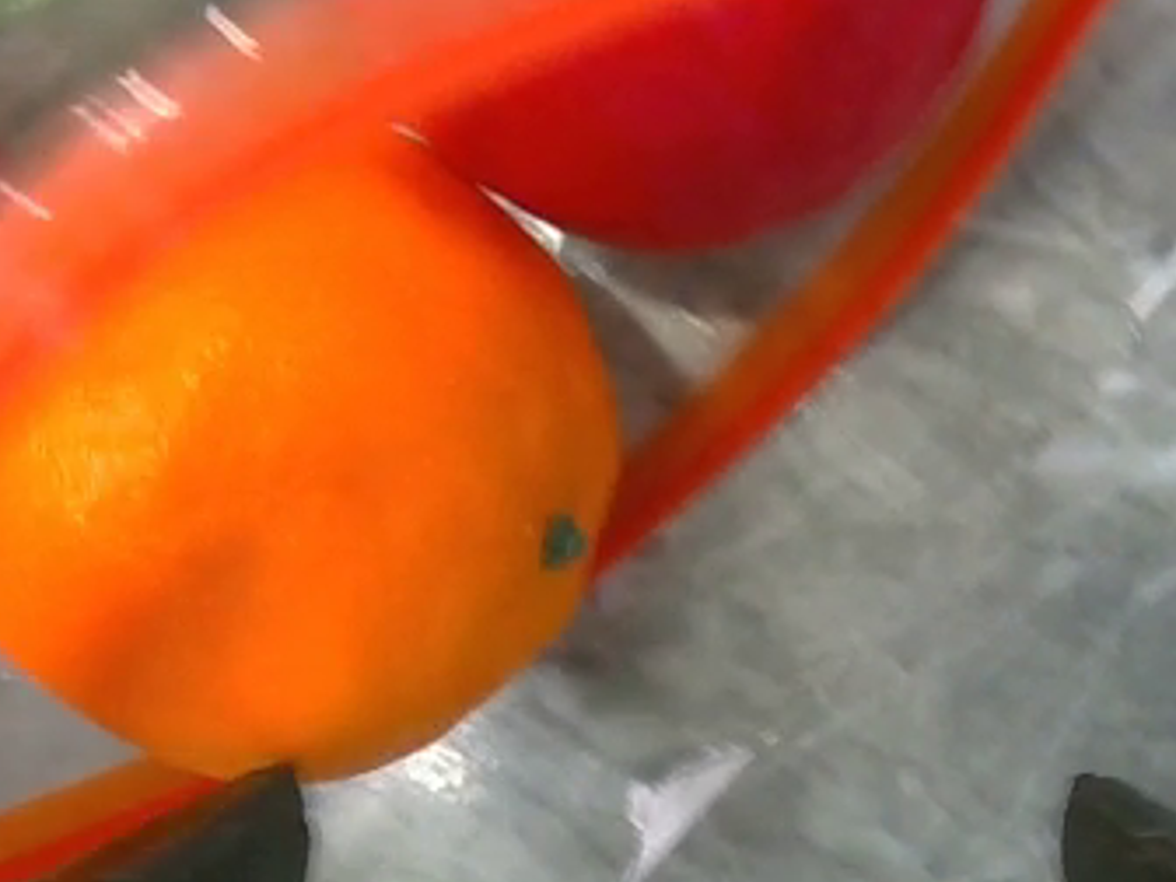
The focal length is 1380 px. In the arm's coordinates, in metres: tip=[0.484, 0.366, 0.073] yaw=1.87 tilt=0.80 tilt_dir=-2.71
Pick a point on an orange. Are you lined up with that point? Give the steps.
Orange: at (274, 519)
Spot straight below the gripper: (741, 731)
Offset right in the image ≈ -0.039 m
Offset up in the image ≈ 0.031 m
Image right, in the arm's axes = (cos(yaw), sin(yaw)) = (cos(1.87), sin(1.87)) = (-0.295, 0.956)
Image up, in the arm's axes = (-sin(yaw), cos(yaw)) = (-0.956, -0.295)
Move = offset right · image right + offset up · image up = -0.039 · (-0.295, 0.956) + 0.031 · (-0.956, -0.295) = (-0.018, -0.046) m
Target = tip + move = (0.484, 0.366) + (-0.018, -0.046) = (0.466, 0.320) m
Length of the move = √((-0.018)² + (-0.046)²) = 0.049 m
Lined up (within 0.02 m)? 0.049 ≥ 0.02, so no
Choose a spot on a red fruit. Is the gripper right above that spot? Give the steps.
Red fruit: at (726, 117)
Spot straight below the gripper: (741, 731)
Offset right in the image ≈ 0.005 m
Offset up in the image ≈ 0.072 m
Image right, in the arm's axes = (cos(yaw), sin(yaw)) = (cos(1.87), sin(1.87)) = (-0.295, 0.956)
Image up, in the arm's axes = (-sin(yaw), cos(yaw)) = (-0.956, -0.295)
Move = offset right · image right + offset up · image up = 0.005 · (-0.295, 0.956) + 0.072 · (-0.956, -0.295) = (-0.070, -0.016) m
Target = tip + move = (0.484, 0.366) + (-0.070, -0.016) = (0.414, 0.350) m
Length of the move = √((-0.070)² + (-0.016)²) = 0.072 m
Lined up (within 0.02 m)? 0.072 ≥ 0.02, so no
